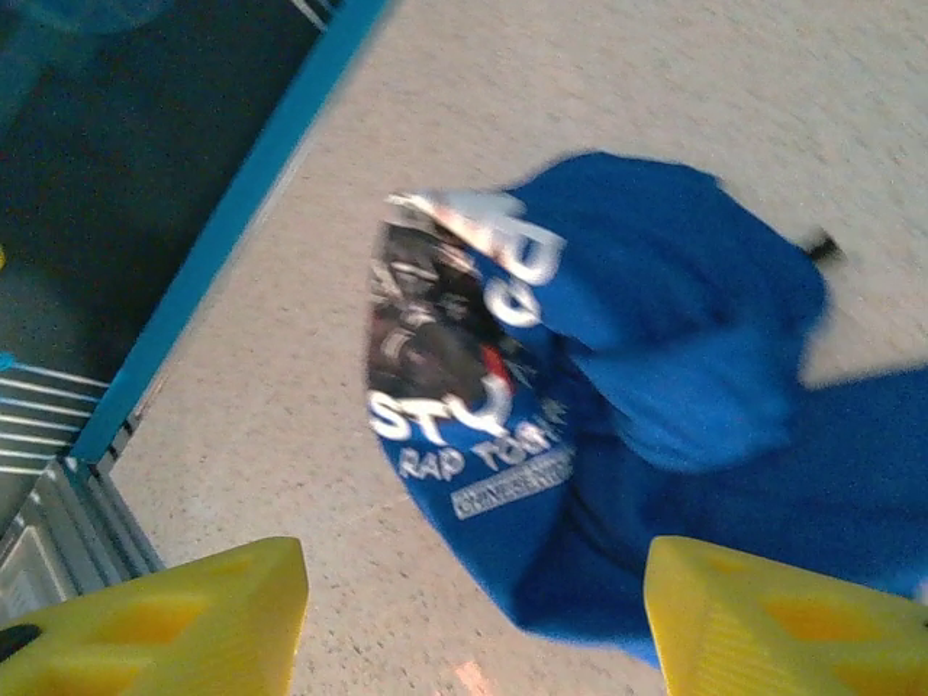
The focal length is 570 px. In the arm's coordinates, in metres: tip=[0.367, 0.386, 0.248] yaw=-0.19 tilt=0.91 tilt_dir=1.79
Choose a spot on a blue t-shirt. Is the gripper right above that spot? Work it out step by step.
Blue t-shirt: at (477, 393)
Where the gripper would land: (679, 560)
Error right in the picture ≈ -0.074 m
Error up in the picture ≈ 0.078 m
Picture right, in the arm's axes = (cos(yaw), sin(yaw)) = (cos(-0.19), sin(-0.19)) = (0.982, -0.189)
Picture up, in the arm's axes = (-sin(yaw), cos(yaw)) = (0.189, 0.982)
Move = error right · picture right + error up · picture up = -0.074 · (0.982, -0.189) + 0.078 · (0.189, 0.982) = (-0.058, 0.091) m
New position = tip + move = (0.367, 0.386) + (-0.058, 0.091) = (0.309, 0.477) m
Length of the move = √((-0.058)² + 0.091²) = 0.108 m
Lined up (within 0.02 m)? 0.108 ≥ 0.02, so no
